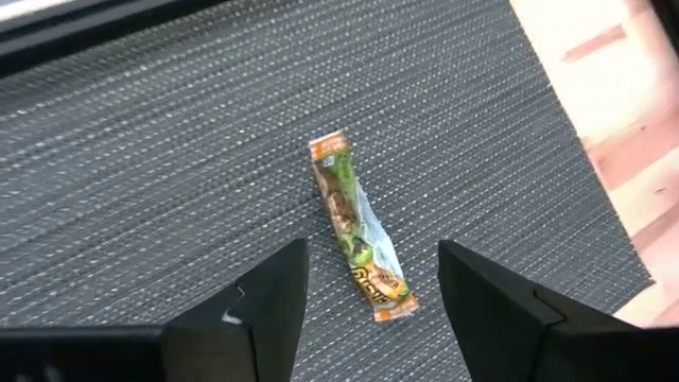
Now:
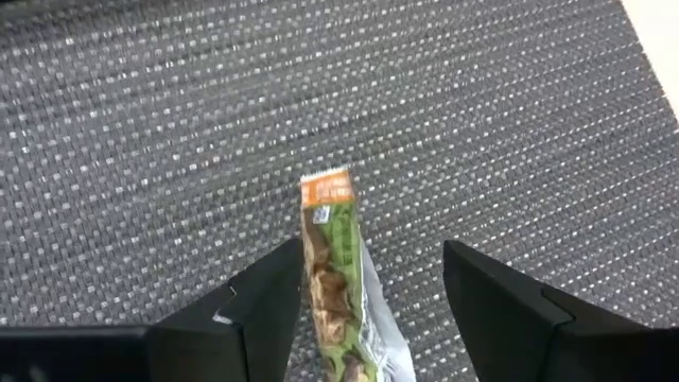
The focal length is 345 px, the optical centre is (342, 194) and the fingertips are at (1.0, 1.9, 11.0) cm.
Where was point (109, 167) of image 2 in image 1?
[186, 148]
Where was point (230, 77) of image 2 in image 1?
[253, 81]
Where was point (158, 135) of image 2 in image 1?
[213, 124]
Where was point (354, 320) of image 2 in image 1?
[356, 221]
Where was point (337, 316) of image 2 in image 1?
[346, 218]
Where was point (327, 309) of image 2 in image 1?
[340, 214]
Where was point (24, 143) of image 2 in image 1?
[130, 139]
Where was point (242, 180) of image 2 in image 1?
[272, 148]
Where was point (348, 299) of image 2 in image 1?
[351, 208]
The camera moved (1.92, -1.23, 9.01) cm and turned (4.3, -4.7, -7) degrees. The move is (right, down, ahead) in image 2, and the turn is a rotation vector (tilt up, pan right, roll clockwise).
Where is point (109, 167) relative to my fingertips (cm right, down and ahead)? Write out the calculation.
In image 1: (186, 148)
Lens distortion: small
With the camera's turn undone = (186, 148) rotated by (-4.3, 4.7, 7) degrees = (225, 159)
Parallax in x = 225 − 109 = 116 px
Pixels from centre = 225 − 342 = -117 px
Depth = (focal length × move right − pixels from centre × move ahead) ÷ parallax = (345 × 1.92 − (-117) × 9.01) ÷ 116 = (662.4 − (-1054.17)) ÷ 116 = 1716.57 ÷ 116 = 14.8 cm
Right of the camera = (x − centre x) × depth ÷ focal length = (109 − 342) × 14.8 ÷ 345 = -10.0 cm
Down from the camera = (y − centre y) × depth ÷ focal length = (167 − 194) × 14.8 ÷ 345 = -1.2 cm
From the fingertips = (right, down, depth) − fingertips = (-10.0, -1.2, 14.8) − (1.0, 1.9, 11.0) = (-11.0, -3.1, 3.8) cm
Between the fingers? no
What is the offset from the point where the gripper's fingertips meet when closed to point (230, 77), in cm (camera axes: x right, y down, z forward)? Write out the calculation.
In image 1: (253, 81)
Lens distortion: small
With the camera's turn undone = (253, 81) rotated by (-4.3, 4.7, 7) degrees = (296, 103)
Parallax in x = 296 − 230 = 66 px
Pixels from centre = 296 − 342 = -46 px
Depth = (focal length × move right − pixels from centre × move ahead) ÷ parallax = (345 × 1.92 − (-46) × 9.01) ÷ 66 = (662.4 − (-414.46)) ÷ 66 = 1076.86 ÷ 66 = 16.3 cm
Right of the camera = (x − centre x) × depth ÷ focal length = (230 − 342) × 16.3 ÷ 345 = -5.3 cm
Down from the camera = (y − centre y) × depth ÷ focal length = (77 − 194) × 16.3 ÷ 345 = -5.5 cm
From the fingertips = (right, down, depth) − fingertips = (-5.3, -5.5, 16.3) − (1.0, 1.9, 11.0) = (-6.3, -7.4, 5.3) cm
Between the fingers? no
